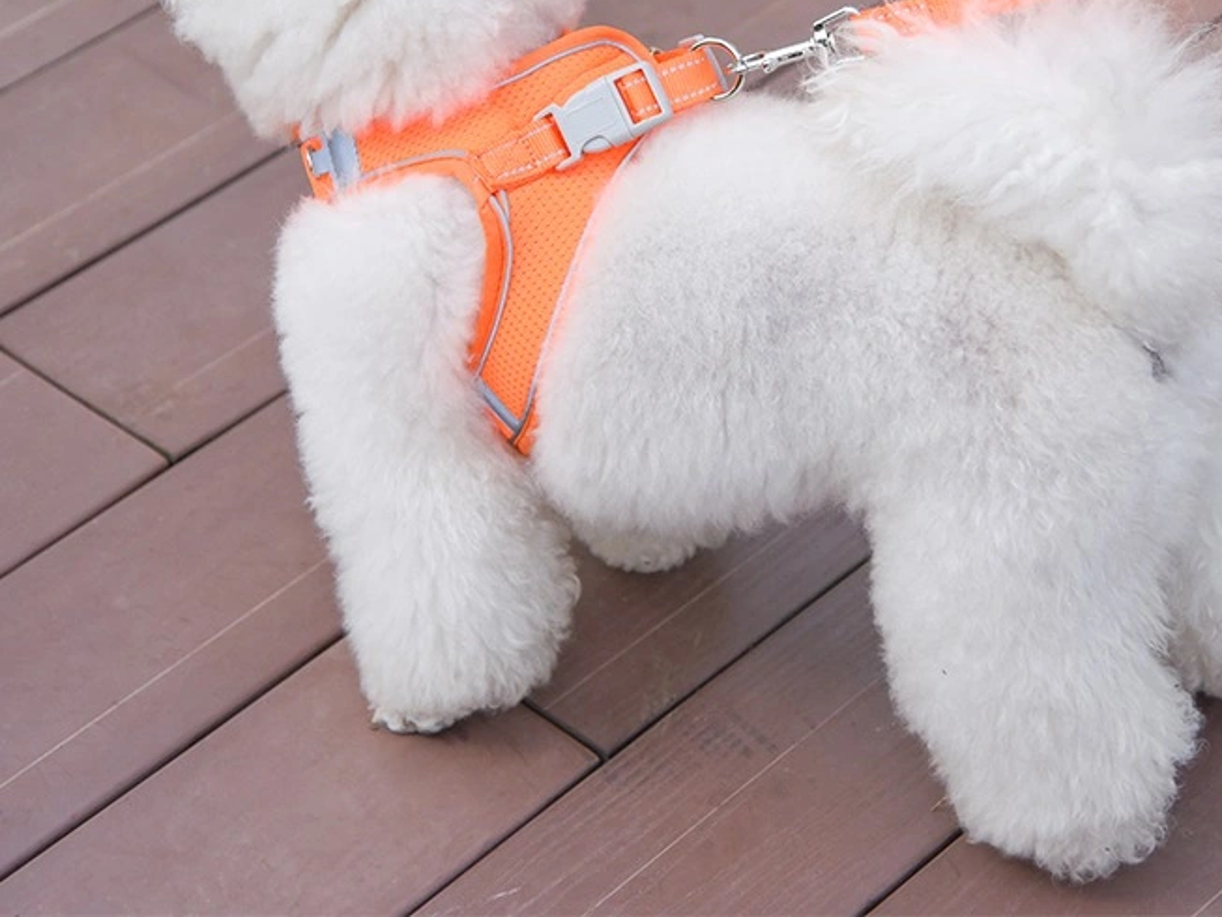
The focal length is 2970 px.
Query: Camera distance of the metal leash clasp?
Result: 39.9 in.
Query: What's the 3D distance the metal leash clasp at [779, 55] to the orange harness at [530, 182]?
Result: 4.0 in.
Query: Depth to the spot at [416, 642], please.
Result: 40.0 in.
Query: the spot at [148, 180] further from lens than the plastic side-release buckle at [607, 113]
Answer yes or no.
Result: Yes.
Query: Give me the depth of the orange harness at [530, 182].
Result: 38.2 in.
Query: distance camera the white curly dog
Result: 36.9 in.
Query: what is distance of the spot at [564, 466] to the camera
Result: 38.6 in.
